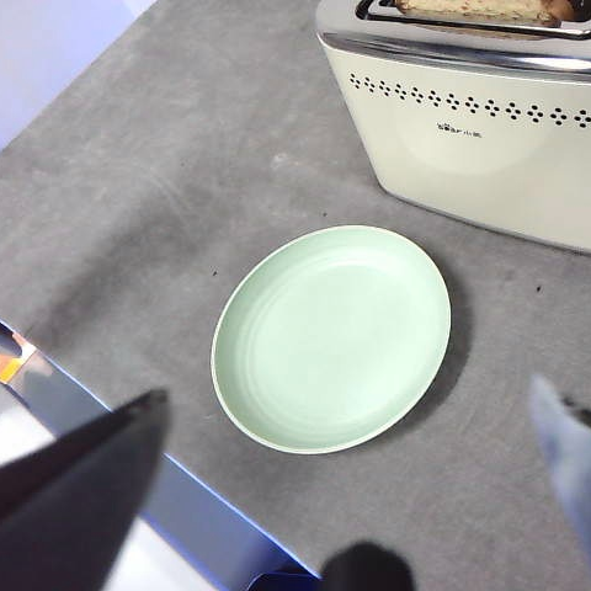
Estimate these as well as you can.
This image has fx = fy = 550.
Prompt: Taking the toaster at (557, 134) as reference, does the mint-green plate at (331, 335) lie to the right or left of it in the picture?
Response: left

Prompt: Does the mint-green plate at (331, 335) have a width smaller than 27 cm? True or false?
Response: true

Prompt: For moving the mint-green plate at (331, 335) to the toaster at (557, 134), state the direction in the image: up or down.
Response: up

